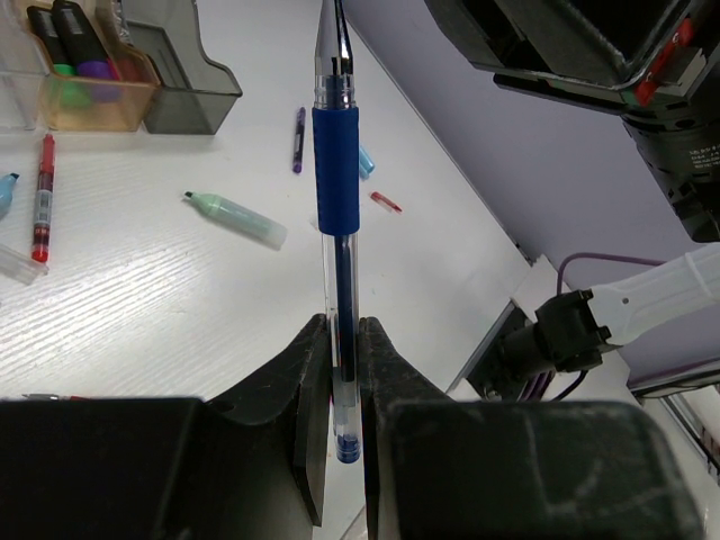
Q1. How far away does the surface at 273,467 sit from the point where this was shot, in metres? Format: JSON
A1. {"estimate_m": 0.058}

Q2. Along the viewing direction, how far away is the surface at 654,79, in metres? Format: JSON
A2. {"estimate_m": 0.106}

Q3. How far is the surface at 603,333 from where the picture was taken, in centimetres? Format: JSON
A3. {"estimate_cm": 47.3}

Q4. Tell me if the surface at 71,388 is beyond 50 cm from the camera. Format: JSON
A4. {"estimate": false}

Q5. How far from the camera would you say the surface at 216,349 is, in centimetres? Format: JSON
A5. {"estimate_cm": 36.2}

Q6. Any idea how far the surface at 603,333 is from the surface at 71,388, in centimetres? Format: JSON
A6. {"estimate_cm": 49.0}

